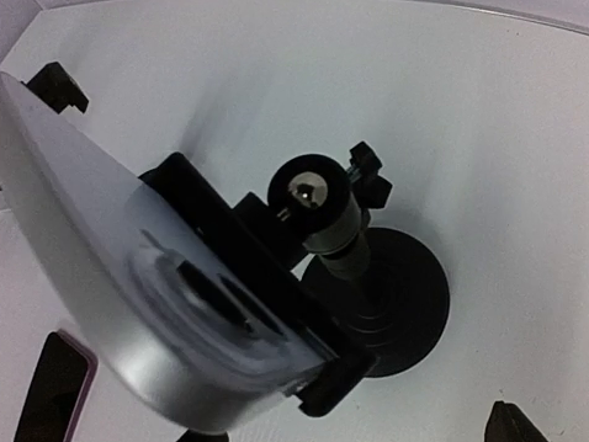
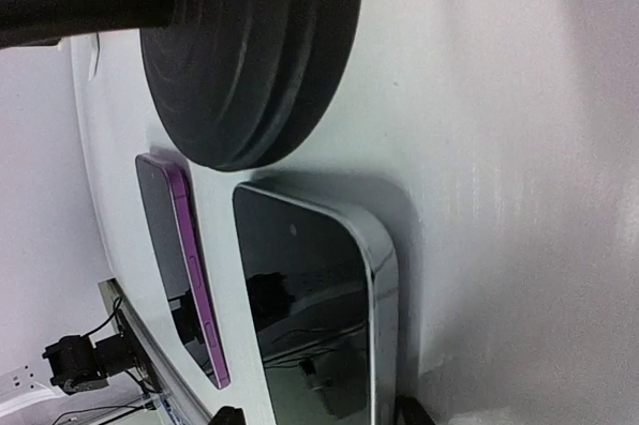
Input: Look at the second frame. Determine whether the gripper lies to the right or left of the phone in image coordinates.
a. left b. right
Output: b
